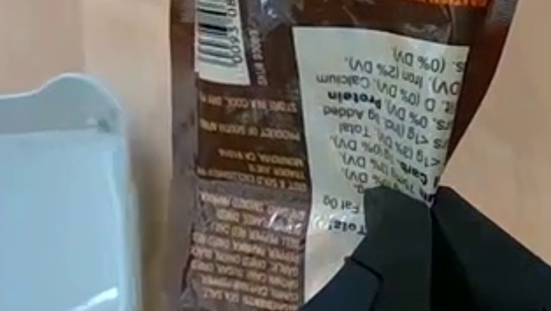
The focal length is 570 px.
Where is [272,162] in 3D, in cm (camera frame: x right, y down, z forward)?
(0.0, 0.1, 11.5)

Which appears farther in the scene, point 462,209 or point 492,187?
point 492,187

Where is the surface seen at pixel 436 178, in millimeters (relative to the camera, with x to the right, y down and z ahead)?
(27, 4, 95)

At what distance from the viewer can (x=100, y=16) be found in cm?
32.3

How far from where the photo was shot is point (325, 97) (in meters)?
0.103

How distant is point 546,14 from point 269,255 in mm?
299

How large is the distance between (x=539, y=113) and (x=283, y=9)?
0.920ft

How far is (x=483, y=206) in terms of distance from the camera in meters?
0.319

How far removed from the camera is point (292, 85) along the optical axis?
10.6 centimetres

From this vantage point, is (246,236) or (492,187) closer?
(246,236)

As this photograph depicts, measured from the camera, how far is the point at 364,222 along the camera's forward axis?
10.9 cm

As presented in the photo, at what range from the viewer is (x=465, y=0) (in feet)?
0.273

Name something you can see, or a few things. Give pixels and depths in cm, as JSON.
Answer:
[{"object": "dark-brown spice packet", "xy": [334, 9], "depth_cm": 9.4}]

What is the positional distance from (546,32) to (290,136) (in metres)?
0.292

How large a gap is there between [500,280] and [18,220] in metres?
0.282

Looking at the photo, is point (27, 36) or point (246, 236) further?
point (27, 36)

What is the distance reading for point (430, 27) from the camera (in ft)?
0.284

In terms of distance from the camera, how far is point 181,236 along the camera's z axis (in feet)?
0.439
